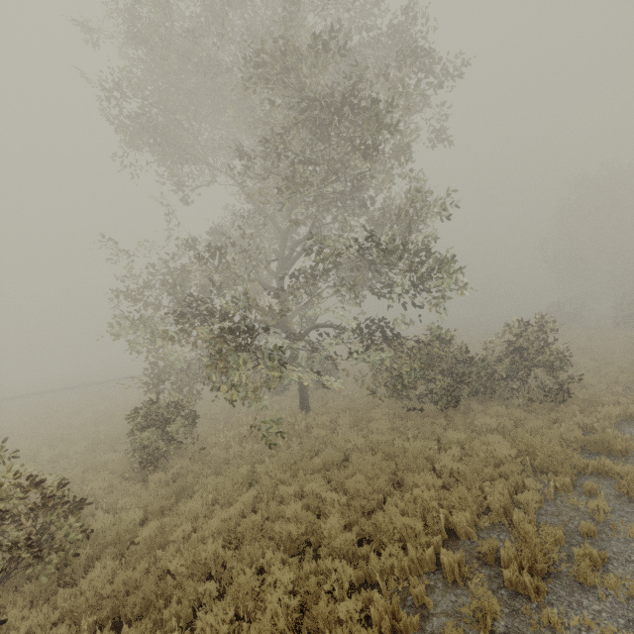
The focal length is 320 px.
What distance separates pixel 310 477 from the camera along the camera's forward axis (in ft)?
28.7

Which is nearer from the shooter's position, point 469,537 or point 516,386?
point 469,537

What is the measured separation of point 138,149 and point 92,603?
15.1m

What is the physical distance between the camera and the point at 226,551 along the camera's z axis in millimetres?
6121

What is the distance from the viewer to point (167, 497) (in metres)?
8.81

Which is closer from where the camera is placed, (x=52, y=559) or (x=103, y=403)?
(x=52, y=559)

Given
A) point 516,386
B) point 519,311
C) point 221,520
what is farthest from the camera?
point 519,311

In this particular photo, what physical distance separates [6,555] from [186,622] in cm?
498

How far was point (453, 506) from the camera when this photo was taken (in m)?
7.09

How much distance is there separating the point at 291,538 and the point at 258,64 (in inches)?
409

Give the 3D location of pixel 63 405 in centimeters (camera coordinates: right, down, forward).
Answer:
(-1859, 651, 2328)

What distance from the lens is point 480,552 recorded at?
19.0ft

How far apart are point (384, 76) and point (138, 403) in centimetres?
2151

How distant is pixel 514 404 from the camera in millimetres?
12500

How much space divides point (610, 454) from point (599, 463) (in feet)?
4.10

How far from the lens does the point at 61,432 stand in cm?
1625

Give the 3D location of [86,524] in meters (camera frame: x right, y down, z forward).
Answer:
(-5.94, 5.36, 8.18)

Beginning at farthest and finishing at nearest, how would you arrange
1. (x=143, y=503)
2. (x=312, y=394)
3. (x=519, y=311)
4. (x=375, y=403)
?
(x=519, y=311), (x=312, y=394), (x=375, y=403), (x=143, y=503)

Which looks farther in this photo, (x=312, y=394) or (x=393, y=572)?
(x=312, y=394)

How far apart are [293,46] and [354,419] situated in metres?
12.3

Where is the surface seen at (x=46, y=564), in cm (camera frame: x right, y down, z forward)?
(-540, 492, 632)
